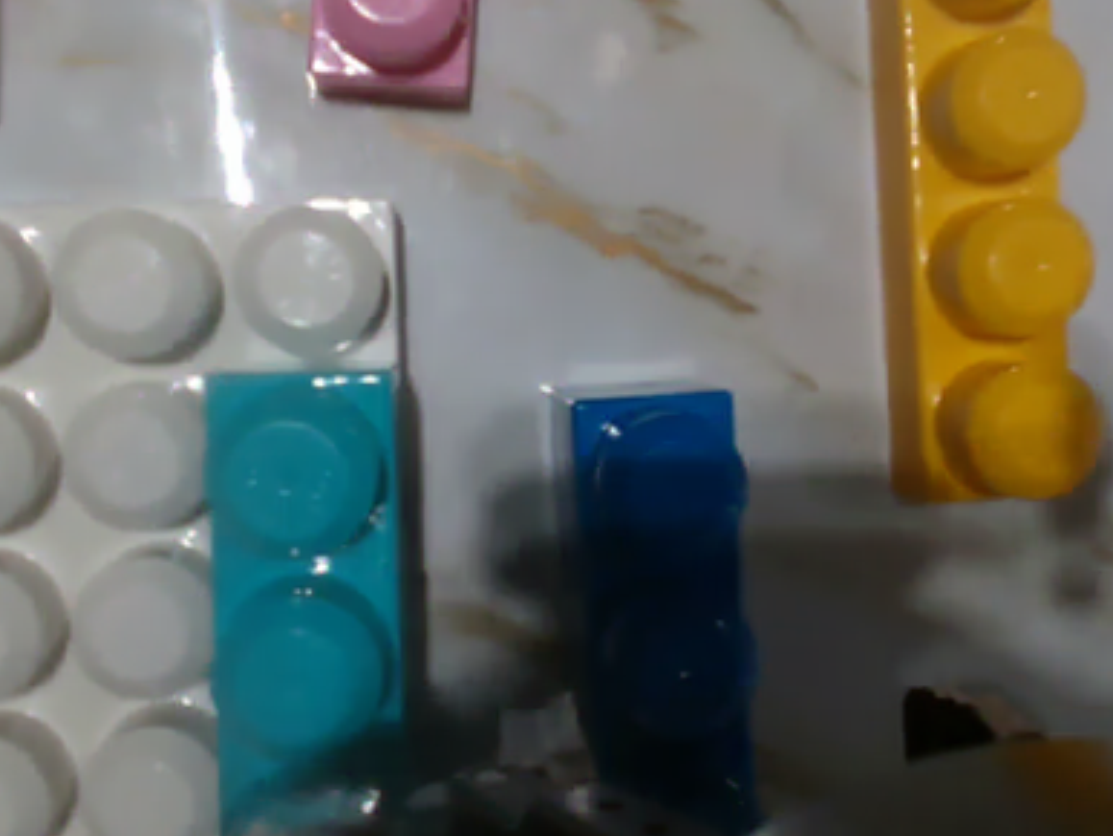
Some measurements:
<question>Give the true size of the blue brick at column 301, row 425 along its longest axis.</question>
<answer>7.1 centimetres.</answer>
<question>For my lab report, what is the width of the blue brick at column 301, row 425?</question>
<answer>3.2 centimetres.</answer>
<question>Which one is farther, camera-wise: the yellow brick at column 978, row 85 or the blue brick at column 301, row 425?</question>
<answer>The yellow brick.</answer>
